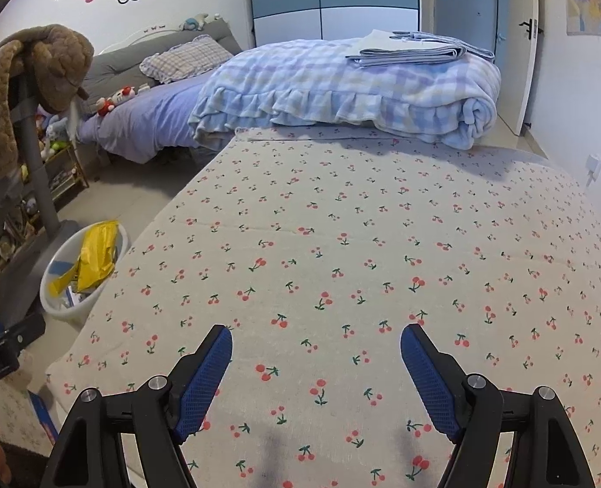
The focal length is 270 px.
Operator: How much distance separates the camera from the spot at <261, 38>?
[A] 223.8 cm [B] 113.6 cm [C] 57.7 cm [D] 440.7 cm
Robot: A
Operator: How much distance separates the camera from the spot at <367, 46>?
[A] 23.3 cm [B] 39.7 cm
Robot: B
Operator: How much distance separates the camera from the spot at <200, 470>?
[A] 42.3 cm [B] 12.5 cm [C] 23.0 cm
Robot: B
Operator: How much distance separates the camera from the spot at <239, 376>?
[A] 36.0 cm [B] 18.1 cm
Robot: B
Operator: How much distance separates the camera from the spot at <210, 326>?
[A] 21.6 cm [B] 76.0 cm [C] 40.5 cm
Robot: A
Operator: How much distance separates the camera from the spot at <233, 379>?
[A] 32.1 cm [B] 17.9 cm
Robot: B
Operator: Not the pixel distance, the real one: how far is the spot at <261, 38> from the spot at <367, 46>?
[A] 266.2 cm [B] 447.2 cm
Robot: A
